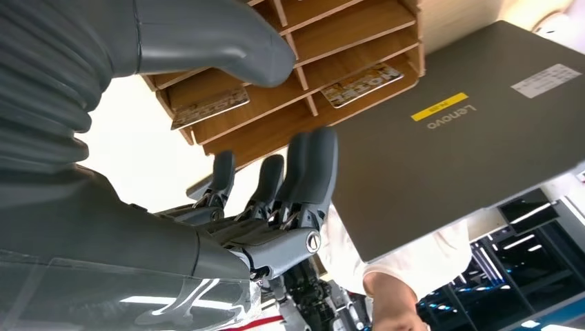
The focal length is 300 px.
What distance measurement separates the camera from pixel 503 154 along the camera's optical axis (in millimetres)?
310

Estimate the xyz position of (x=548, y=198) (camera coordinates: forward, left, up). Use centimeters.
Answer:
(223.1, -194.9, -22.0)

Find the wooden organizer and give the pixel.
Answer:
[332, 56]

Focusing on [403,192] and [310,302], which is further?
[310,302]

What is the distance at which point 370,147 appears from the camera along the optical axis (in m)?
0.368

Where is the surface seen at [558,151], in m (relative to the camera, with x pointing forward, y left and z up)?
(0.294, -0.267, 0.018)

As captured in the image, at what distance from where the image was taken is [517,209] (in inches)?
90.23

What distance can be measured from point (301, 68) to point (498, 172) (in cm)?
23.0

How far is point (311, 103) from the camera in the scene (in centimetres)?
25.3

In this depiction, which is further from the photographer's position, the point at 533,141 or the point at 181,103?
the point at 533,141

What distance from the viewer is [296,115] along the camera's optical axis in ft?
0.875

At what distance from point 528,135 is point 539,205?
255.4 cm

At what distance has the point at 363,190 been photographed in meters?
0.336

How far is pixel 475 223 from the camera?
7.850 ft

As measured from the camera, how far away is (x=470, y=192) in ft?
0.980

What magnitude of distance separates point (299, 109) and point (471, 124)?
21.5 centimetres

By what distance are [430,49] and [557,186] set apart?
2511 mm
